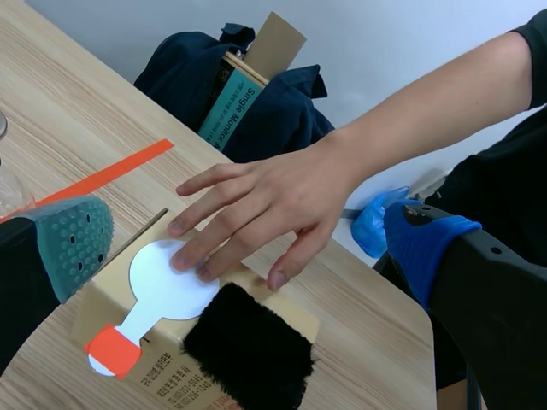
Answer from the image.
distance from camera to the white flat plastic paddle (centimeters)	25
which farther pixel (500, 90) vs pixel (233, 137)	pixel (233, 137)
farther object (pixel (214, 394) | pixel (361, 220))	pixel (361, 220)
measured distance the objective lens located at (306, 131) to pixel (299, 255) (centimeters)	Not visible
